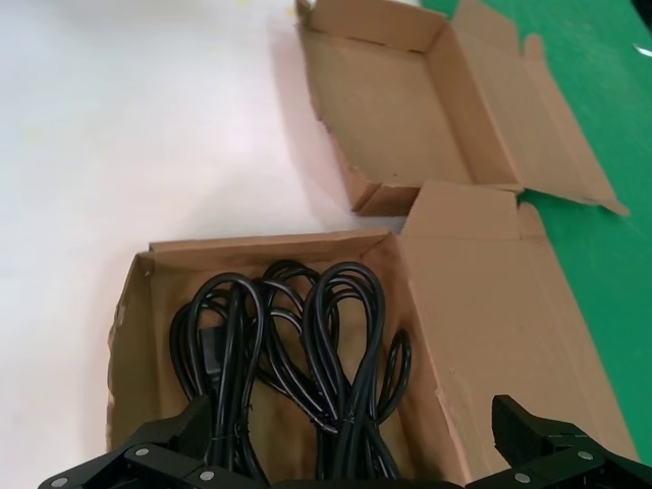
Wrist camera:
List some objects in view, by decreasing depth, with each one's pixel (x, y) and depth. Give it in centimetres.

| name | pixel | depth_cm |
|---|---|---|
| open brown cardboard box | [405, 96] | 47.7 |
| open brown cardboard box | [483, 297] | 34.5 |
| coiled black cable | [346, 417] | 24.7 |

